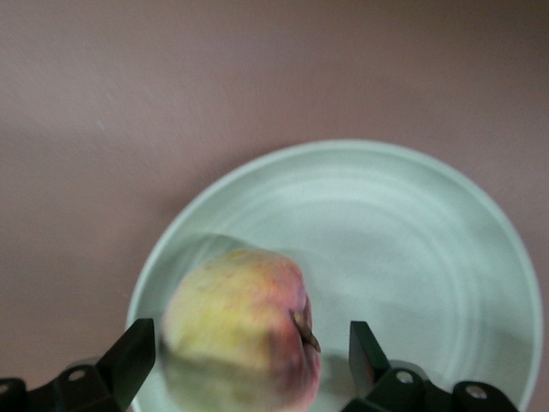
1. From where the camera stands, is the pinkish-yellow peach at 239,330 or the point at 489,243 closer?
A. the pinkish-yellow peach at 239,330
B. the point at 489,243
A
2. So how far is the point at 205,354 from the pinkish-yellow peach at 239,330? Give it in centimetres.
1.7cm
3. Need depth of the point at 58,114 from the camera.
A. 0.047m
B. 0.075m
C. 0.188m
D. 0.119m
C
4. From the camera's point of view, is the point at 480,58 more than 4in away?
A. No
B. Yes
B
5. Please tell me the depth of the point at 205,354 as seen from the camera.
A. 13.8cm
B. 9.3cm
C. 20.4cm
A
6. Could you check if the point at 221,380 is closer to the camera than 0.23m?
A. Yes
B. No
A
